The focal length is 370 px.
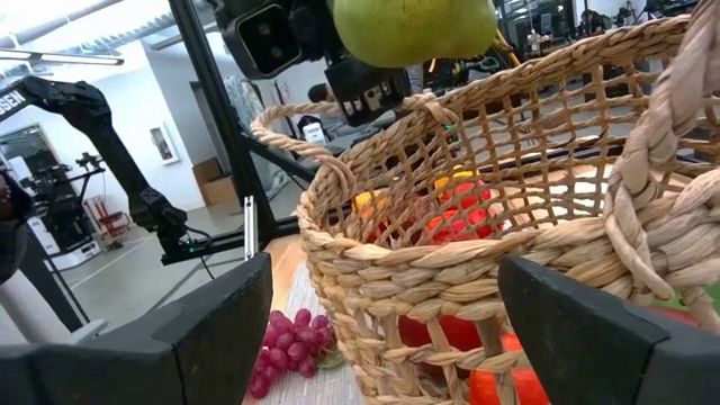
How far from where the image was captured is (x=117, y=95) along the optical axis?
4.972 metres

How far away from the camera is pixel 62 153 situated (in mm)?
4615

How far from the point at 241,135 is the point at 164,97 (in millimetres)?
5199

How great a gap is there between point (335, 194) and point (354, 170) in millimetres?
35

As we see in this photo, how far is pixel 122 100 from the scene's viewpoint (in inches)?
196.68

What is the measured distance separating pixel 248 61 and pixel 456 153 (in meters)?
0.207

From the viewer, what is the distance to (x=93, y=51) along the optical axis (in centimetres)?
472.3

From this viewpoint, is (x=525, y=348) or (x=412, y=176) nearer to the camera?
(x=525, y=348)

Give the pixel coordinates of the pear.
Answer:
(416, 26)

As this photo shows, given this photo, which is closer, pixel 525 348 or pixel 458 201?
pixel 525 348

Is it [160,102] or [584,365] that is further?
[160,102]

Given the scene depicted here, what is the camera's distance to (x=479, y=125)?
33.9 centimetres

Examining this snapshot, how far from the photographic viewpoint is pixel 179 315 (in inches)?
2.66

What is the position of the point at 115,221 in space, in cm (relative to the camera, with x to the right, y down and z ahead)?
(-317.4, 20.8, 476.4)

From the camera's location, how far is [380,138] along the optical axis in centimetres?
32.3

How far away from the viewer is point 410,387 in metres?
0.166

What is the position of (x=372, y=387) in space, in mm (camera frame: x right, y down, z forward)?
(7, 96, 193)

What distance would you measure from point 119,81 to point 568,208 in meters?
5.974
